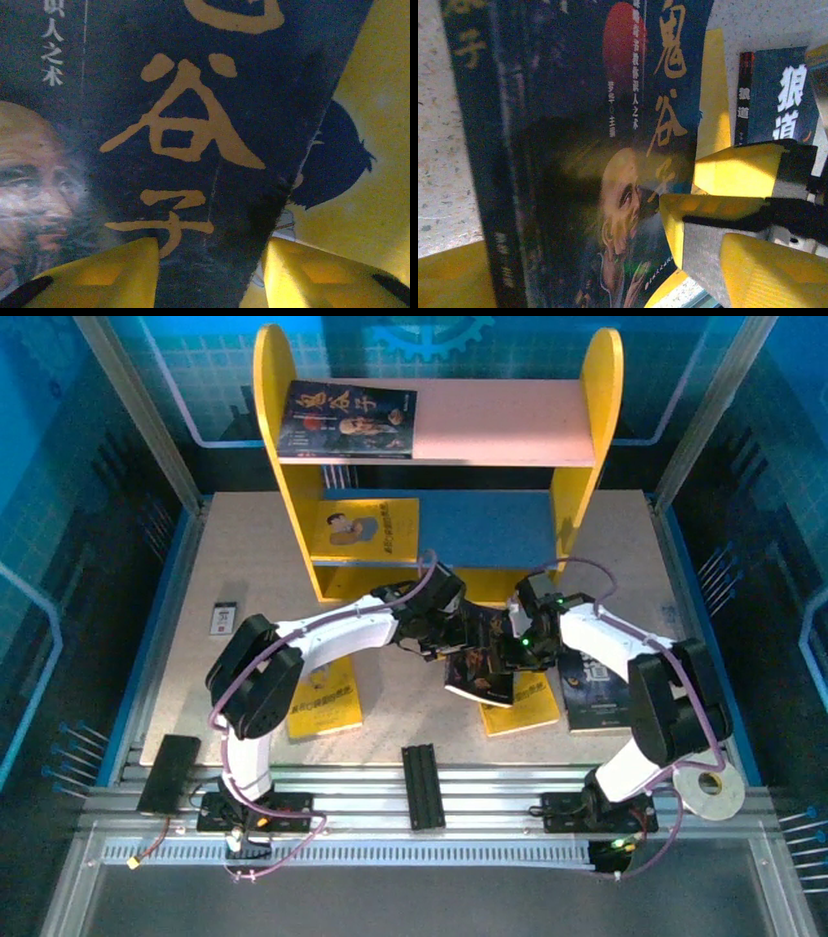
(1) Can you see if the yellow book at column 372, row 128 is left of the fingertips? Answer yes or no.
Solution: no
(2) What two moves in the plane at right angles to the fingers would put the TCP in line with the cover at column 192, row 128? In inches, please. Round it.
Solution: left by 0 inches and up by 2 inches
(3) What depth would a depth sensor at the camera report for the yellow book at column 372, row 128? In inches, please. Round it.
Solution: 3 inches
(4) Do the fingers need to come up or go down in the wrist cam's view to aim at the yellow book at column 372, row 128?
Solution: up
